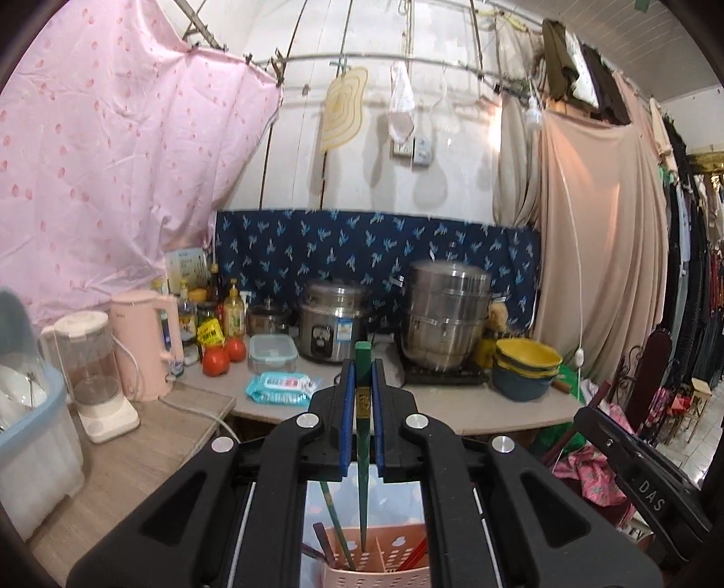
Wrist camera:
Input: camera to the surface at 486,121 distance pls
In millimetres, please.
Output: about 1116 mm
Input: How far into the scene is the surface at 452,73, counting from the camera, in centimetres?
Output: about 105.2 cm
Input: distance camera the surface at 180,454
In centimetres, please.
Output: about 36.3 cm
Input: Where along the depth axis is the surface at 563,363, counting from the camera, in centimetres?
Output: about 108.5 cm
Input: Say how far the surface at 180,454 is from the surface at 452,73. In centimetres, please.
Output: about 178.1 cm
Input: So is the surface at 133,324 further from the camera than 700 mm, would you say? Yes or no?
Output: no
